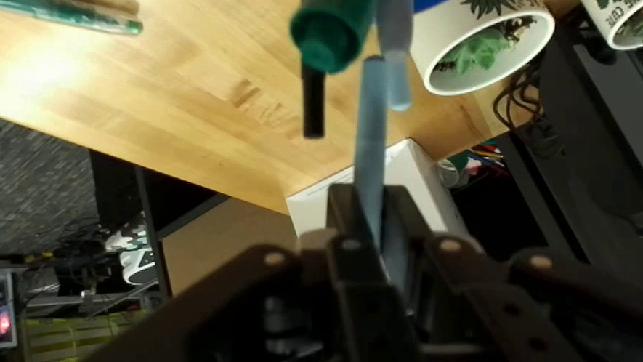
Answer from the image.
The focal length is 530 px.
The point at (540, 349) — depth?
9.0 centimeters.

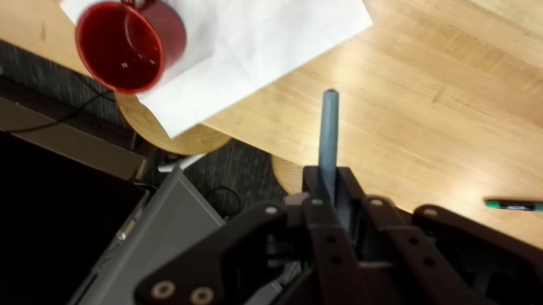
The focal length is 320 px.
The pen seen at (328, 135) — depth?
15.9 centimeters.

